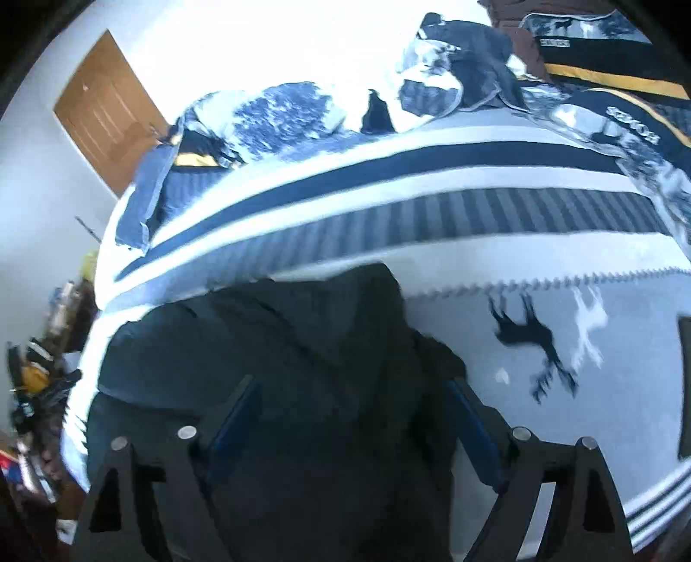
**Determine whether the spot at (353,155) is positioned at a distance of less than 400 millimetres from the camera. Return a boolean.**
False

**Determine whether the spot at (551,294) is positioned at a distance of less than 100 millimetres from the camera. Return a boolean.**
False

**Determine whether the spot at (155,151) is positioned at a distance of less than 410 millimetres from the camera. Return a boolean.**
False

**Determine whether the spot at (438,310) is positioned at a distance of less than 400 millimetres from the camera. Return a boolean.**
True

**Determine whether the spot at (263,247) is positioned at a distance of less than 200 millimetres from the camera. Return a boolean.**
False

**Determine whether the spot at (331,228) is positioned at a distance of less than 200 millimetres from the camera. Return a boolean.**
False

